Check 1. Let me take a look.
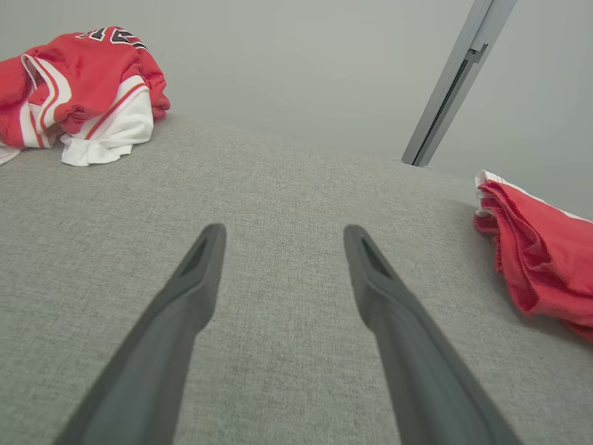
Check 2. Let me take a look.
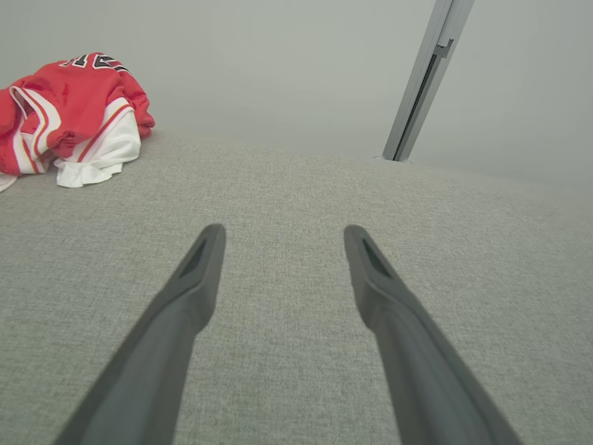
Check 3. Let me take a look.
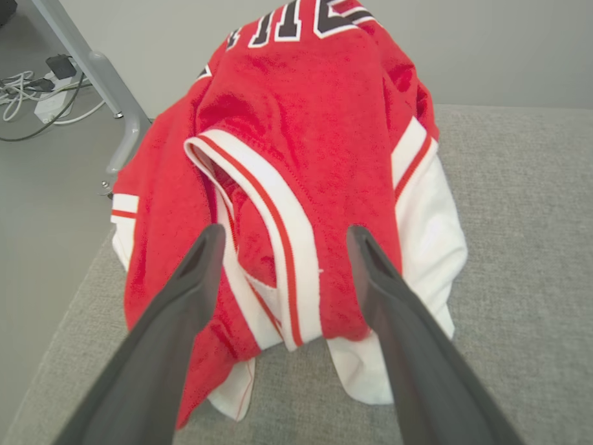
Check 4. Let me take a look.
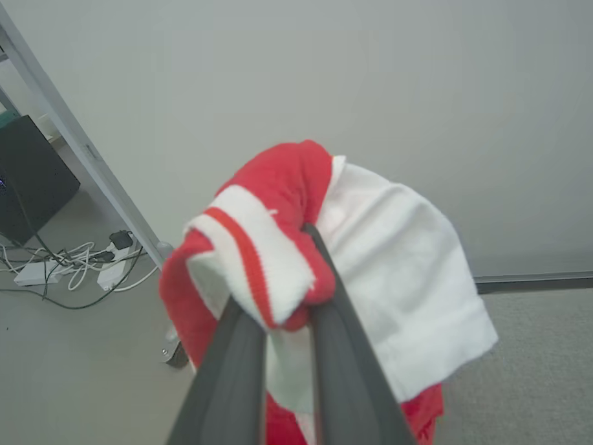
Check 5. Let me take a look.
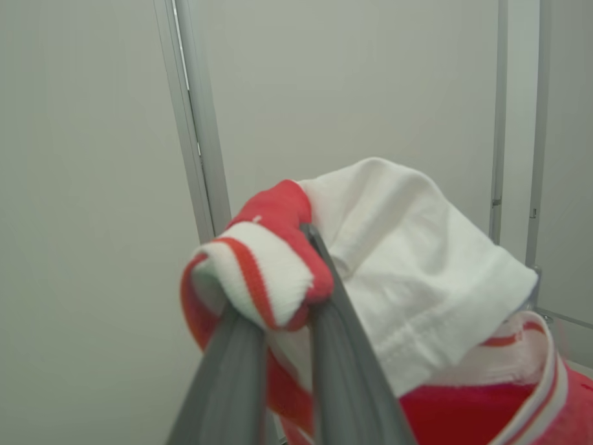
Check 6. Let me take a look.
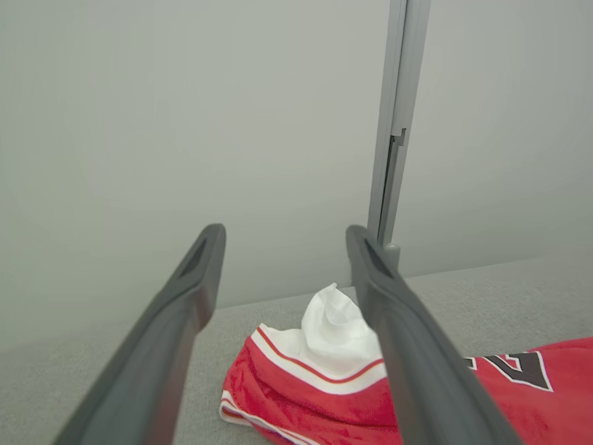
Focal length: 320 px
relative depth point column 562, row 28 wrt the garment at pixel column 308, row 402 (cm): 27.5
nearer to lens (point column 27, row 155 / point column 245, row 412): point column 245, row 412
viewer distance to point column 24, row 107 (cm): 46.1
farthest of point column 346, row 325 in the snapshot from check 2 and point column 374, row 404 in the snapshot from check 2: point column 346, row 325 in the snapshot from check 2
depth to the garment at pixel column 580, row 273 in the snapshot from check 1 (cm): 19.9
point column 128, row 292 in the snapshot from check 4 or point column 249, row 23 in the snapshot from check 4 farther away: point column 128, row 292 in the snapshot from check 4
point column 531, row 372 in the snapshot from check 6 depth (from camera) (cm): 28.6
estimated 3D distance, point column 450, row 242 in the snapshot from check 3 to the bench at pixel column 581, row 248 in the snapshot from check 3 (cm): 7.6
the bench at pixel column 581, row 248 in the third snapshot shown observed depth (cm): 15.9
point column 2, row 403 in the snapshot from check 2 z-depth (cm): 14.5
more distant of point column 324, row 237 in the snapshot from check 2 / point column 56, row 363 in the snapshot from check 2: point column 324, row 237 in the snapshot from check 2
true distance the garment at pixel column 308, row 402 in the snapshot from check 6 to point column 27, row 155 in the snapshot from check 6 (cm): 56.3
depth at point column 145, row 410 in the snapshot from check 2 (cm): 5.5
